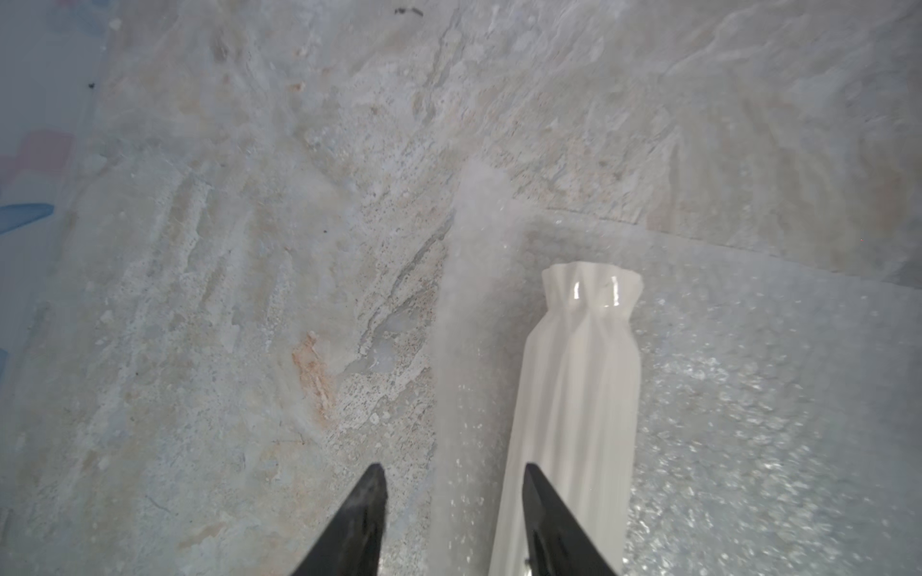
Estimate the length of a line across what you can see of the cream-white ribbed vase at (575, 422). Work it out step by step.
True size: about 6.2 cm
Opposite edges: (514, 416), (635, 429)
Size in the image = sqrt((635 - 514)^2 + (429 - 416)^2) = 122 px
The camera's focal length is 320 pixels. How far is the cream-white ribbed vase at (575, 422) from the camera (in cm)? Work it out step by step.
Distance from the camera = focal length * true size / size in the image = 320 * 6.2 / 122 = 16.3 cm
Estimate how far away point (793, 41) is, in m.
0.245
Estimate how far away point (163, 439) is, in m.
0.206
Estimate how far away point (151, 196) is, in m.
0.236
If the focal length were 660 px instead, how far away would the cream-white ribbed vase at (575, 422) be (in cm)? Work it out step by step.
Distance from the camera = focal length * true size / size in the image = 660 * 6.2 / 122 = 33.5 cm
